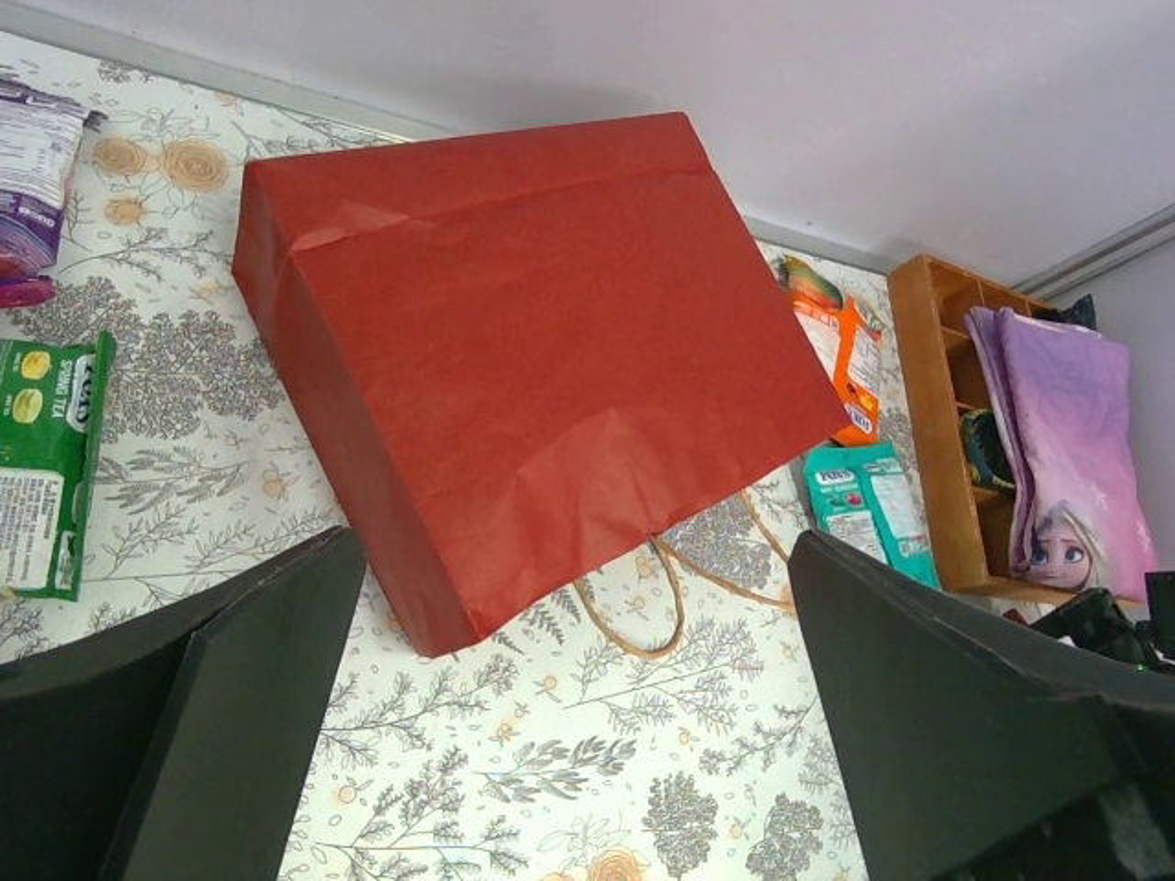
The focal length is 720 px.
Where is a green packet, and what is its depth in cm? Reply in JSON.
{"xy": [50, 384], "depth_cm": 36.1}
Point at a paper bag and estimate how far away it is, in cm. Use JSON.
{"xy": [540, 349], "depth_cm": 38.6}
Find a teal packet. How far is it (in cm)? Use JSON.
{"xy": [858, 487], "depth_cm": 62.4}
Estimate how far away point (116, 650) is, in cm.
8.2
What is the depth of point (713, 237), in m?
0.488
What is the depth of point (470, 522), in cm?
34.5
